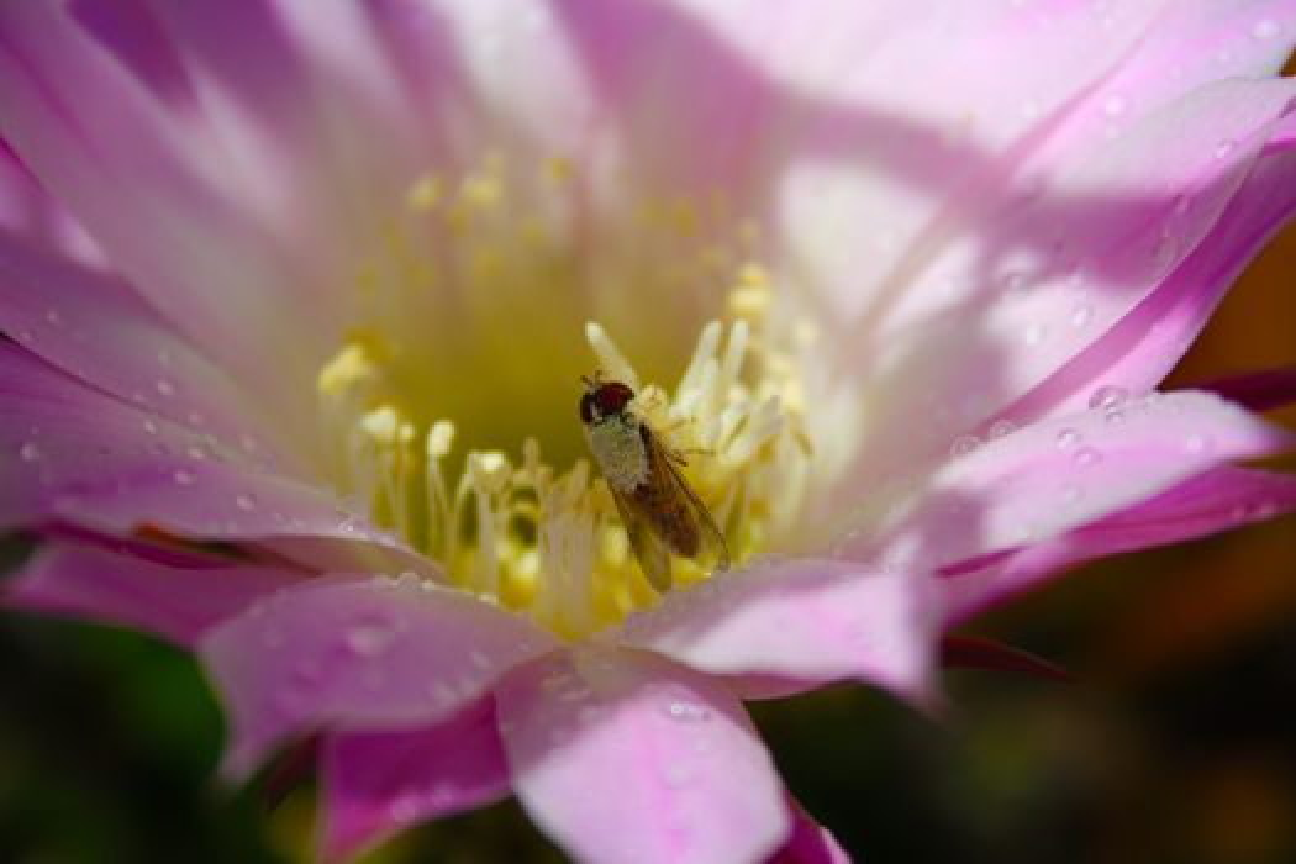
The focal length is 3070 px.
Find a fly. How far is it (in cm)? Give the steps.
Pixel: (648, 485)
Opposite edges: (588, 378), (717, 569)
Span in the image = sqrt((717 - 588)^2 + (569 - 378)^2) = 230 px
Real span: about 1.1 cm
Distance = focal length * real span / span in the image = 3070 * 1.1 / 230 = 14.7 cm
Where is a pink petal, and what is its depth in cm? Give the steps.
Pixel: (1060, 475)
Opposite edges: (843, 549), (1282, 430)
Span in the image = sqrt((1282 - 843)^2 + (549 - 430)^2) = 455 px
Real span: about 1.8 cm
Distance = focal length * real span / span in the image = 3070 * 1.8 / 455 = 12.1 cm
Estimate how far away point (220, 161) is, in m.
0.15
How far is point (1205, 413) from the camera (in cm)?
12.2
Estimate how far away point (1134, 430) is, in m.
0.12
